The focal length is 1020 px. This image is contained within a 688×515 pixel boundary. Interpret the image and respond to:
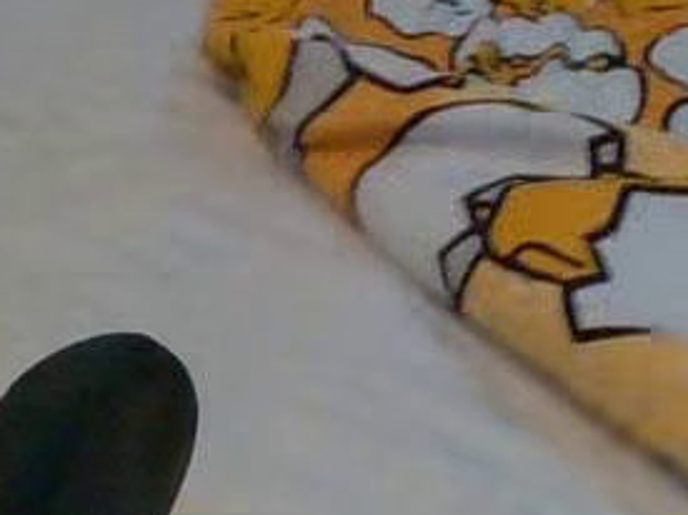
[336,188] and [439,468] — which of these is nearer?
[439,468]

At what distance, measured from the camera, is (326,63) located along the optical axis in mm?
535

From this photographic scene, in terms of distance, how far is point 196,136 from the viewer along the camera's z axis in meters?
0.605

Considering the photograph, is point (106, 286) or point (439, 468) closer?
point (439, 468)

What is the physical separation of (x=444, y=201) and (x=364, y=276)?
0.167 ft

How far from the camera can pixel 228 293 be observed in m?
0.470

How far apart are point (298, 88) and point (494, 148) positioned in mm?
116

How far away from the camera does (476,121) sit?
1.604 ft

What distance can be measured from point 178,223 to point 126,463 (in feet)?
1.462

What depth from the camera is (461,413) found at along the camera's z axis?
0.391 m

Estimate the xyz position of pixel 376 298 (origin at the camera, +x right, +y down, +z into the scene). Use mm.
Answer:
(15, 19, 457)

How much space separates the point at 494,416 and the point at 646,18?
39.0 centimetres

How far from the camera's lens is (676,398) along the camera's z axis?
34.0cm

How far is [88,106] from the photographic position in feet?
2.129

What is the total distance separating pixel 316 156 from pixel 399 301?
0.371 ft

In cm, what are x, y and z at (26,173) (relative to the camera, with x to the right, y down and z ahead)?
(-17.6, -4.5, 58.3)

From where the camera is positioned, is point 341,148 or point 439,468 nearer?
point 439,468

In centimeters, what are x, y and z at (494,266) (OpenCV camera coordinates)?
(6.2, 0.4, 41.9)

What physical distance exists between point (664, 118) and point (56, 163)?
0.338 meters

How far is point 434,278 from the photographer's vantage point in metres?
0.444

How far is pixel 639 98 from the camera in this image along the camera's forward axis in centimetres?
57.2
